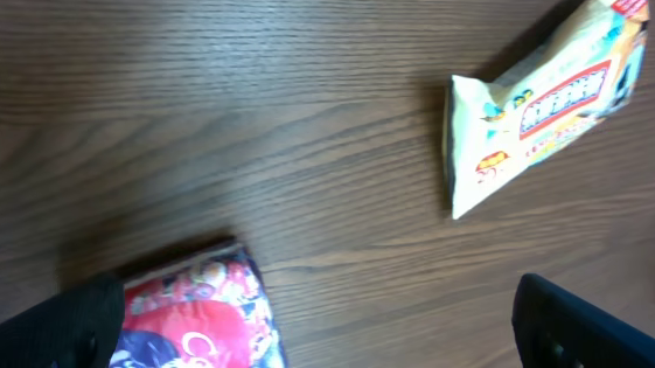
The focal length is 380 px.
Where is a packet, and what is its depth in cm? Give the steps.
Location: (515, 122)
Edge pixels: (445, 154), (649, 18)
Apparent span = sqrt((649 - 445)^2 + (154 - 18)^2) = 245 px
Actual span: about 20.0 cm
Depth = focal length * actual span / apparent span = 380 * 20.0 / 245 = 31.0 cm
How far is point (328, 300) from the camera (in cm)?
32.1
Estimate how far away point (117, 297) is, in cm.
9.2
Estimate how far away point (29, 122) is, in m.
0.217
